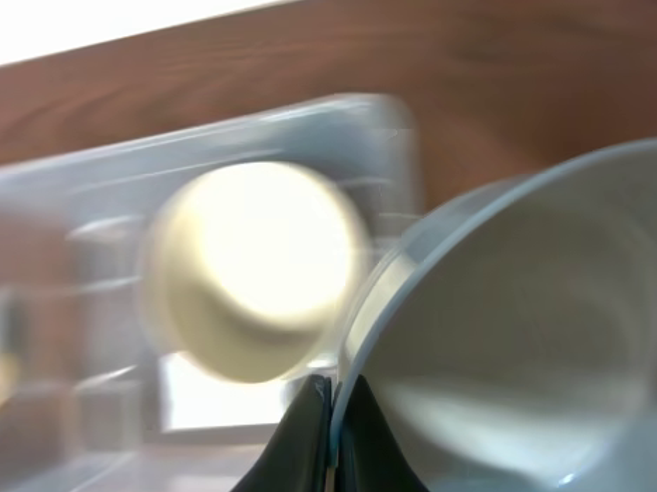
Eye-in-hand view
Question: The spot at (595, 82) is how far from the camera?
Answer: 392 mm

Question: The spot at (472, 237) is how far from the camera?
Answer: 127 mm

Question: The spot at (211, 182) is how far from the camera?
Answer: 359 mm

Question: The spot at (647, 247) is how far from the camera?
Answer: 129 mm

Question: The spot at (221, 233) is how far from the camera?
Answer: 392 mm

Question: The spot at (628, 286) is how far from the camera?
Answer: 135 mm

